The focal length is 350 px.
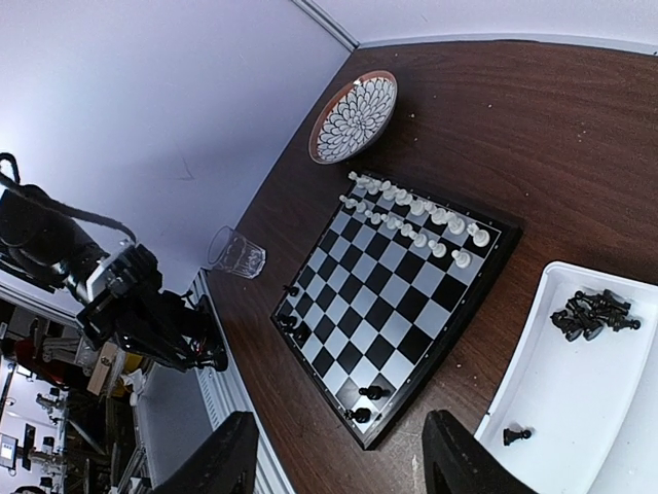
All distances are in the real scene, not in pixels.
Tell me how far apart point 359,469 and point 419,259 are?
9.85 inches

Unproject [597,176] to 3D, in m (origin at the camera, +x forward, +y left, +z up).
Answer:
(0.274, -0.262, 0.067)

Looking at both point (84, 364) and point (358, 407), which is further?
point (84, 364)

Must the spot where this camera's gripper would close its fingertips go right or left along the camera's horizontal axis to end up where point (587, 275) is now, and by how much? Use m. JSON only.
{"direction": "right", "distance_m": 0.198}

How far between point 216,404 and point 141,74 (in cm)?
71.3

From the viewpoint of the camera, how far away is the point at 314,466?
38.0cm

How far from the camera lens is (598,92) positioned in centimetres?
29.4

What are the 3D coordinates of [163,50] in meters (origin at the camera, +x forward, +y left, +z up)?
(0.635, 0.382, 0.433)

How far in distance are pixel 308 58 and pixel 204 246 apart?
55.7 cm

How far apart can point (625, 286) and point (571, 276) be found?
51mm

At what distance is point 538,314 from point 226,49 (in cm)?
80.1

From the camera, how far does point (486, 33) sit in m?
0.47

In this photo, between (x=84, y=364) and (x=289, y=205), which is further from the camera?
(x=84, y=364)

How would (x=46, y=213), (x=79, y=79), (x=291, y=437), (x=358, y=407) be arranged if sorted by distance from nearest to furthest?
(x=46, y=213), (x=358, y=407), (x=291, y=437), (x=79, y=79)

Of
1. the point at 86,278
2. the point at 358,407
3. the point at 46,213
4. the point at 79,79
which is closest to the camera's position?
the point at 46,213

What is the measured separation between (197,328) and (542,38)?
82.6 cm

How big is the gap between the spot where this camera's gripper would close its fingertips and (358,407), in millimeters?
295

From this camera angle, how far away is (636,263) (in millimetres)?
222

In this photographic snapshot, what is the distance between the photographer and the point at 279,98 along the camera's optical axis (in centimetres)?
80.9

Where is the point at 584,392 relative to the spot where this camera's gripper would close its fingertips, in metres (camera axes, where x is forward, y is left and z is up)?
(0.123, -0.201, -0.066)

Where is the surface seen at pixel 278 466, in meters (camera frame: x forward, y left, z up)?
(0.420, 0.079, -0.313)

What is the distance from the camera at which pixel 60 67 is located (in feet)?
1.74

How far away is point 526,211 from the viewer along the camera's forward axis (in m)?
0.32

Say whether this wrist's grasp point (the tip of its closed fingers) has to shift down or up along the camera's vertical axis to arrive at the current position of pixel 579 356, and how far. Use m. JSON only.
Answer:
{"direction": "down", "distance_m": 0.039}

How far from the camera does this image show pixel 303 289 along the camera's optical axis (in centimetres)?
51.3

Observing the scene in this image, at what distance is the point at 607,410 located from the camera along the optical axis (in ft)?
0.64

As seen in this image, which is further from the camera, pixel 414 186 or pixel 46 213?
pixel 414 186
